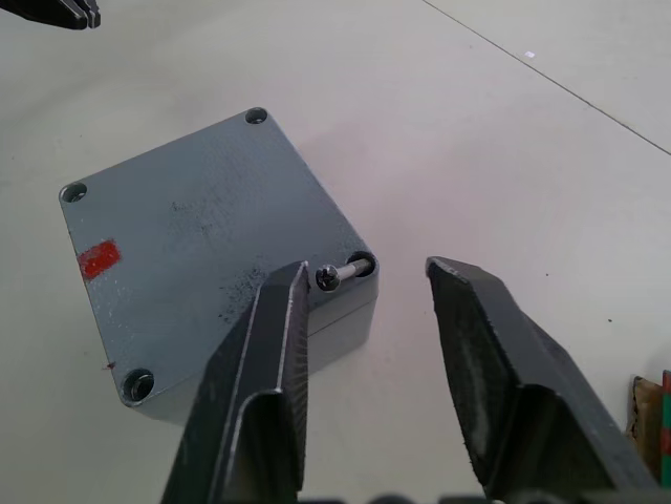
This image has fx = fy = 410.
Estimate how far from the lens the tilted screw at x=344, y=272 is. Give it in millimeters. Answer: Depth: 108 millimeters.
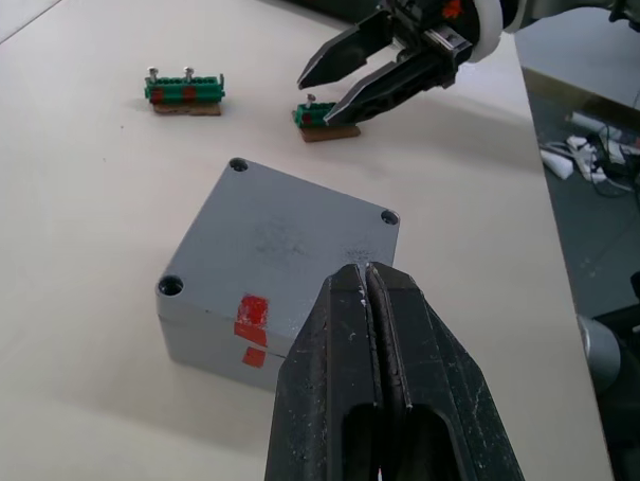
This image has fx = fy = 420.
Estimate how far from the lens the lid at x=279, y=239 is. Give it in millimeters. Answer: Depth: 154 millimeters.
